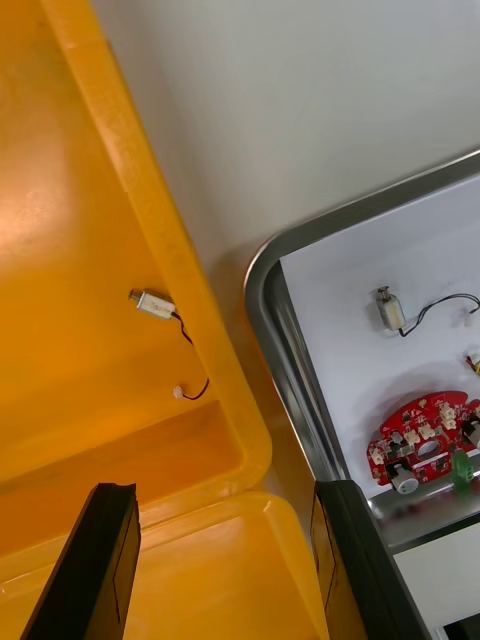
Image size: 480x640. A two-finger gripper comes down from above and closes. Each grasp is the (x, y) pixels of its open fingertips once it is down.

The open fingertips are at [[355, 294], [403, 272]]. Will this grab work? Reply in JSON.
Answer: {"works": false, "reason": "slips"}

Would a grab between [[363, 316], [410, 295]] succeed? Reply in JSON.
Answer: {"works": true}

